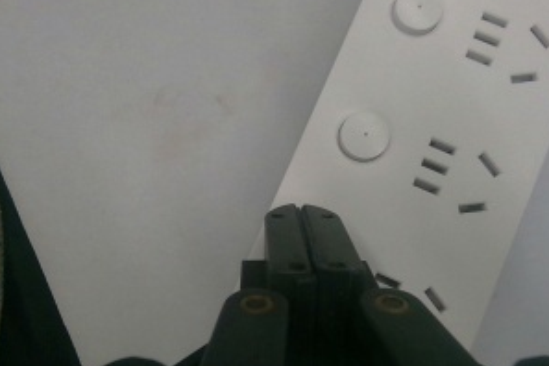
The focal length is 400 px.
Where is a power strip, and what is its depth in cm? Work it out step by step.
Pixel: (422, 150)
Opposite edges: (326, 86), (538, 169)
Apparent span = √((538 − 326)² + (169 − 86)²) = 228 px
Physical span ≈ 6.6 cm
Distance from the camera = focal length × physical span ÷ apparent span = 400 × 6.6 ÷ 228 = 11.6 cm
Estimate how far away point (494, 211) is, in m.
0.12
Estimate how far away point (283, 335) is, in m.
0.06
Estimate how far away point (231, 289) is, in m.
0.15
